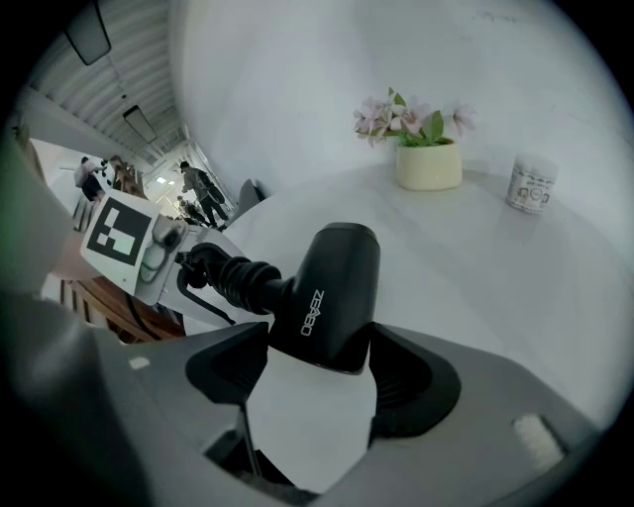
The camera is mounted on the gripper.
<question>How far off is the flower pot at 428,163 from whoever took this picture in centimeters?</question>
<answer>19.4</answer>
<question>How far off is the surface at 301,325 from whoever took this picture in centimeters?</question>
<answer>9.2</answer>
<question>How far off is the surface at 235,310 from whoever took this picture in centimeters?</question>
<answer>20.4</answer>
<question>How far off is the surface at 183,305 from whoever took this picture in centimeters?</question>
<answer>12.5</answer>
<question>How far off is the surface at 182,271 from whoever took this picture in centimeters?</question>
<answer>13.7</answer>
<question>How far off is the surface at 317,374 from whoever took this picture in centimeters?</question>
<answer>11.2</answer>
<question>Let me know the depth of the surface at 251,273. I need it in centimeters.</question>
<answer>12.8</answer>
